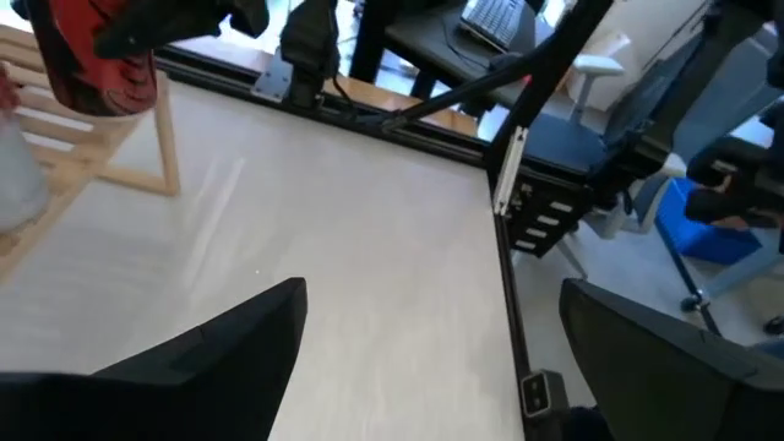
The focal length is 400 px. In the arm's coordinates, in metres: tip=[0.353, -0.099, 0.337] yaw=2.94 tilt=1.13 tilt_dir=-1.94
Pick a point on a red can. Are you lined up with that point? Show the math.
Red can: pixel (104, 87)
Going straight down, the gripper lands: below the picture
Error right in the picture ≈ -0.188 m
Error up in the picture ≈ 0.195 m
Picture right, in the arm's axes = (cos(yaw), sin(yaw)) = (cos(2.94), sin(2.94)) = (-0.980, 0.200)
Picture up, in the arm's axes = (-sin(yaw), cos(yaw)) = (-0.200, -0.980)
Move = error right × picture right + error up × picture up = -0.188 × (-0.980, 0.200) + 0.195 × (-0.200, -0.980) = (0.145, -0.229) m
Goal = tip + move = (0.353, -0.099) + (0.145, -0.229) = (0.498, -0.328) m
Distance to move = √(0.145² + (-0.229)²) = 0.271 m
Lined up (within 0.02 m)? 0.271 ≥ 0.02, so no
